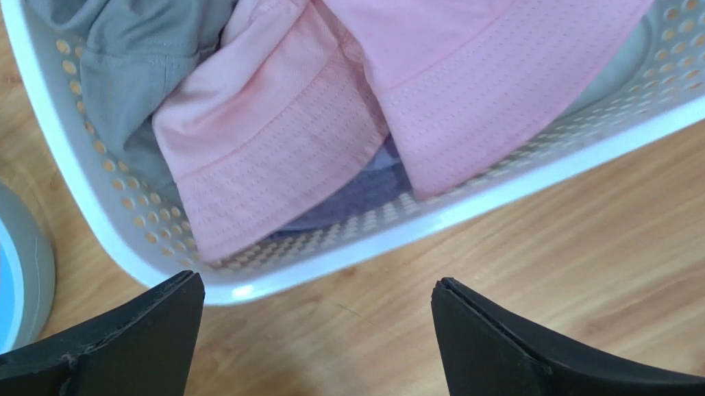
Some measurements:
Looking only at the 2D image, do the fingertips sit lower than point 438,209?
Yes.
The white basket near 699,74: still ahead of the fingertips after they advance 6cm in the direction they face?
yes
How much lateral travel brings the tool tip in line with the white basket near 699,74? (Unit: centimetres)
From here, 18cm right.
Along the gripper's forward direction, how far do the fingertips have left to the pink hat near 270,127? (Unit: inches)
Around 5in forward.
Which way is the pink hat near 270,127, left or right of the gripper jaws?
Left, no doubt.
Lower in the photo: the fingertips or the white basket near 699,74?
In the photo, the fingertips appear lower than the white basket near 699,74.
